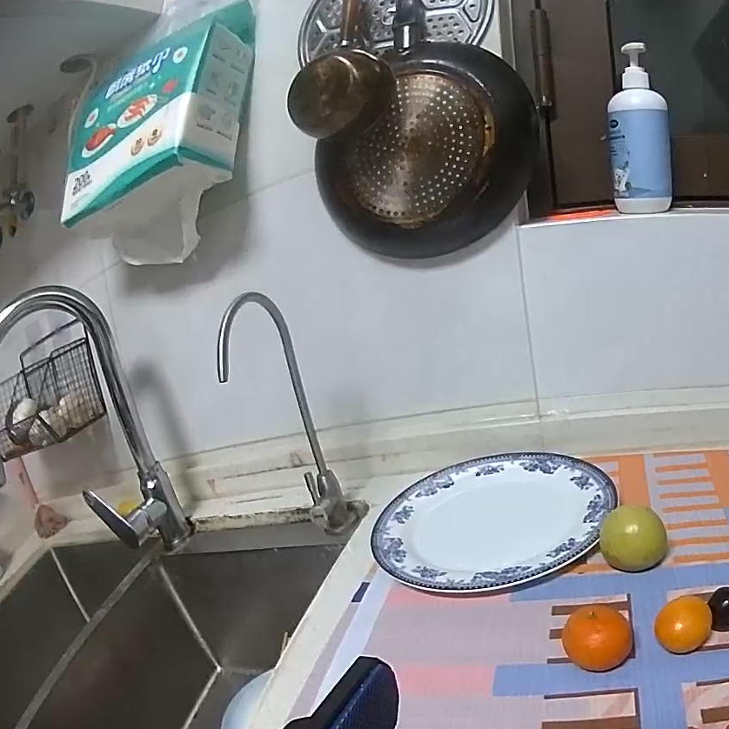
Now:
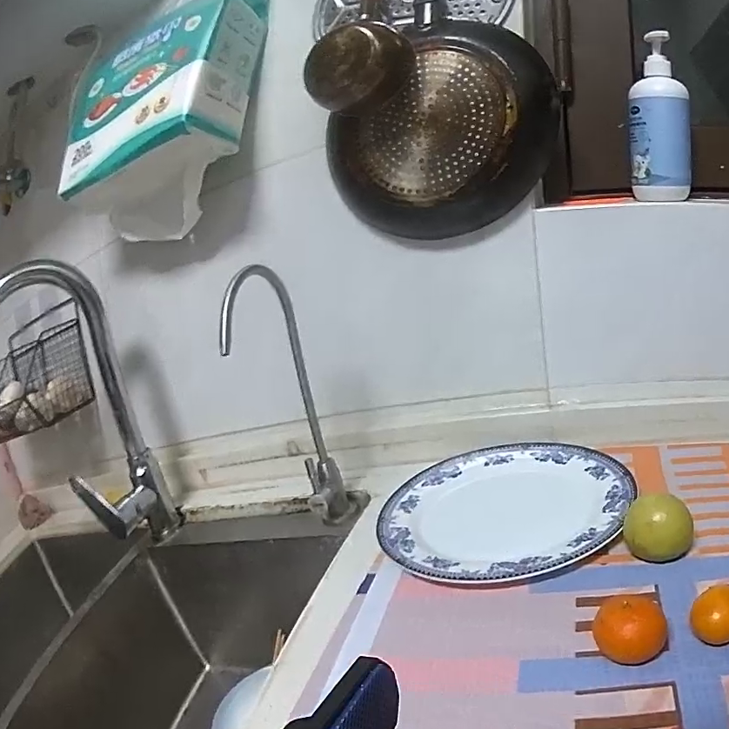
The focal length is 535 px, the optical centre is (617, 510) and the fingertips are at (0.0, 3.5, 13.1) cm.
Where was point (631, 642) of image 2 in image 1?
[596, 650]
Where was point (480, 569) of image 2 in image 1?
[464, 578]
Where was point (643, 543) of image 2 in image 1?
[617, 553]
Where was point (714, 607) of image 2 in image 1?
[677, 617]
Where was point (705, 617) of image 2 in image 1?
[668, 626]
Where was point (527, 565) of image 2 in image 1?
[508, 575]
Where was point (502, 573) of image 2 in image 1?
[484, 583]
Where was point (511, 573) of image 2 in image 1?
[492, 583]
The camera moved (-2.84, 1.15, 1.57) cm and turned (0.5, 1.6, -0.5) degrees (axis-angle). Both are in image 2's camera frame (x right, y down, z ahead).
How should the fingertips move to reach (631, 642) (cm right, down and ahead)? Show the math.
Match in image 1: (596, 650)
Lens distortion: small
With the camera's turn undone = (596, 650) rotated by (-0.5, -1.6, 0.5) degrees = (580, 655)
Shift in x = 580 - 631 = -51 px
Pixels from centre = 580 - 617 = -37 px
Depth = (focal length * move right - pixels from centre * move ahead) / shift = (535 * (-2.84) - (-37) * 1.57) / (-51) = (-1519.4 - (-58.09)) / (-51) = -1461.31 / (-51) = 28.7 cm
Right of the camera ≈ 0.8 cm
Down from the camera ≈ 7.2 cm
Offset = (right, down, depth) - fingertips = (0.8, 7.2, 28.7) - (0.0, 3.5, 13.1) = (0.8, 3.7, 15.6) cm
Between the fingers? no
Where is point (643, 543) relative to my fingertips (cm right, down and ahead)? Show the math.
Match in image 1: (617, 553)
Lens distortion: small
With the camera's turn undone = (617, 553) rotated by (-0.5, -1.6, 0.5) degrees = (602, 558)
Shift in x = 602 - 643 = -41 px
Pixels from centre = 602 - 617 = -15 px
Depth = (focal length * move right - pixels from centre * move ahead) / shift = (535 * (-2.84) - (-15) * 1.57) / (-41) = (-1519.4 - (-23.55)) / (-41) = -1495.85 / (-41) = 36.5 cm
Right of the camera = (x - centre x) * depth / focal length = (643 - 617) * 36.5 / 535 = 1.8 cm
Down from the camera = (y - centre y) * depth / focal length = (543 - 510) * 36.5 / 535 = 2.3 cm
Offset = (right, down, depth) - fingertips = (1.8, 2.3, 36.5) - (0.0, 3.5, 13.1) = (1.8, -1.2, 23.4) cm
Between the fingers? no
